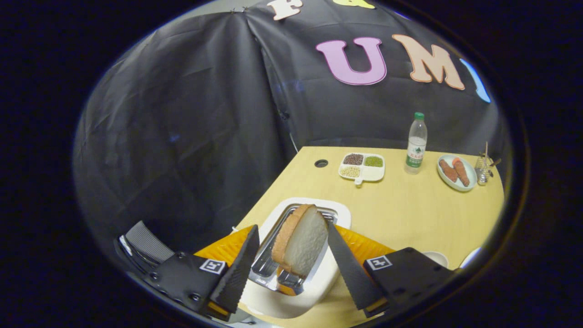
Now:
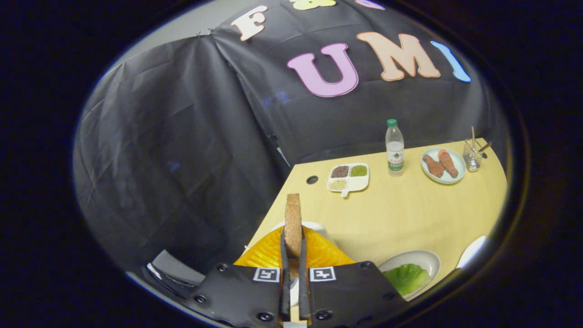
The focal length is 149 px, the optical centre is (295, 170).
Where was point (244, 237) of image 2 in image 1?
[234, 217]
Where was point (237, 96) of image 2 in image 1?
[258, 68]
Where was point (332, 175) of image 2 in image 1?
[345, 161]
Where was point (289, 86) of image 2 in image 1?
[313, 67]
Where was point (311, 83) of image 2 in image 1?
[337, 68]
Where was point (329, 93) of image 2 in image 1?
[353, 80]
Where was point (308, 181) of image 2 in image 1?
[316, 164]
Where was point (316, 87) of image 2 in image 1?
[341, 73]
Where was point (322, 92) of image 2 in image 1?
[346, 79]
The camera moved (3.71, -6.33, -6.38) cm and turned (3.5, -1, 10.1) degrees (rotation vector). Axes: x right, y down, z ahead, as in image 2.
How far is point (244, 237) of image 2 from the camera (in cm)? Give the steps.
Same point in image 1: (234, 217)
Lens distortion: too large to triangulate
Depth ≈ 79.3 cm
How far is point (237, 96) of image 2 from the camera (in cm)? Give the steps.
Same point in image 1: (258, 68)
Lens distortion: too large to triangulate
Depth ≈ 66.7 cm
